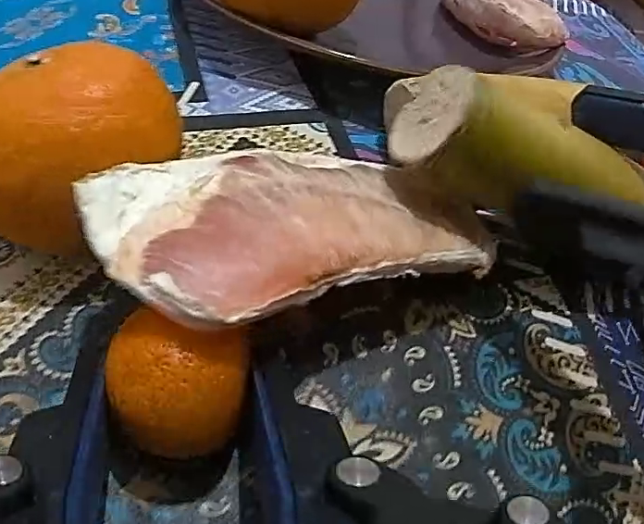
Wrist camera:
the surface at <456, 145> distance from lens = 13.7 cm
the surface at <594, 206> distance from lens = 12.3 cm
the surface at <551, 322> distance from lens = 16.4 cm
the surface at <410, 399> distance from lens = 13.9 cm
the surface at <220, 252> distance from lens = 11.0 cm
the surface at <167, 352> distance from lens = 10.1 cm
